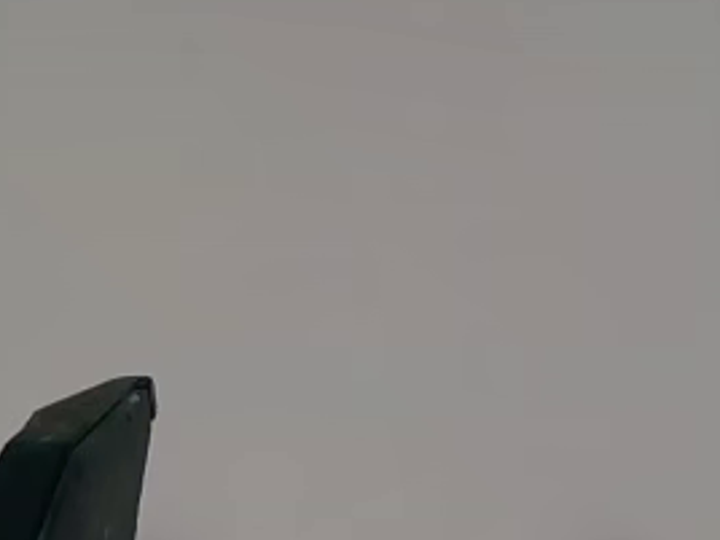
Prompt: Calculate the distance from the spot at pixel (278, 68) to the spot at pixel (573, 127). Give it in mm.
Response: 85 mm

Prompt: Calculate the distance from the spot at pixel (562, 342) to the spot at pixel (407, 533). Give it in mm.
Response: 59 mm

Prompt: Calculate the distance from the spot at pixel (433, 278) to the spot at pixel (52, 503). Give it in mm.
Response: 157 mm

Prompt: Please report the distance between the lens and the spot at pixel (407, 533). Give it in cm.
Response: 18.7 cm

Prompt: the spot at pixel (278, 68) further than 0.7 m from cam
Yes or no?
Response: No

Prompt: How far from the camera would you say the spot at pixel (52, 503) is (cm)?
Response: 8.8 cm

